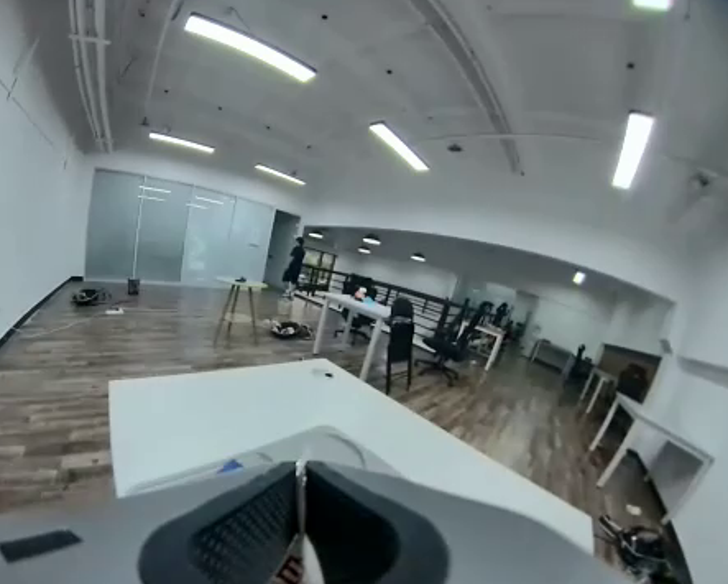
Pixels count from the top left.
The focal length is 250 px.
What distance is the surface at <99, 328> from the camera at?
[a] 116 cm
[b] 166 cm
-> b
At what distance from the camera does the surface at <337, 165> appear?
[a] 919 cm
[b] 574 cm
-> b
Give me the depth of the surface at <120, 242>.
[a] 614 cm
[b] 193 cm
[c] 344 cm
[d] 108 cm
-> c
Is the surface at <260, 265> farther from the camera than the surface at <104, 229>?
[a] Yes
[b] No
-> a
Next, the distance between the surface at <99, 328> and the surface at <91, 262>.
[a] 291 cm
[b] 574 cm
[c] 75 cm
[d] 147 cm
-> a
I need the actual distance from the surface at <198, 384> to the surface at <260, 265>, not the on-screen one.
[a] 991 cm
[b] 2795 cm
[c] 590 cm
[d] 1665 cm
-> c
Estimate depth: the surface at <91, 262>.
[a] 598 cm
[b] 301 cm
-> b
So how far away from us is the surface at <198, 384> in this picture?
[a] 26 cm
[b] 41 cm
[c] 16 cm
[d] 10 cm
-> b
